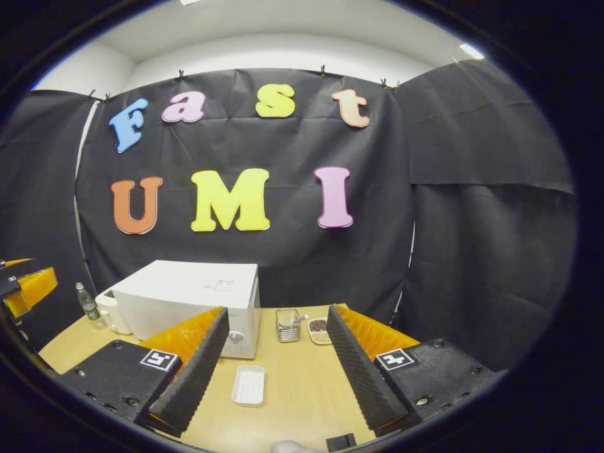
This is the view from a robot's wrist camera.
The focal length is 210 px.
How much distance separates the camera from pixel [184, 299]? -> 40.7 centimeters
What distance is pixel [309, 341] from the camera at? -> 59.1 centimeters
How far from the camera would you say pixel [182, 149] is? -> 75.5 centimeters
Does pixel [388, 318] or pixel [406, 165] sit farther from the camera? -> pixel [388, 318]
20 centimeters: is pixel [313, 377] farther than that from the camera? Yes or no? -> yes
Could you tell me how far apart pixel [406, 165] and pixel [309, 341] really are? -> 100.6 centimeters
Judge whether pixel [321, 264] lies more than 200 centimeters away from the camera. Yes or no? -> no
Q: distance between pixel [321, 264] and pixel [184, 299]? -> 63.8 centimeters
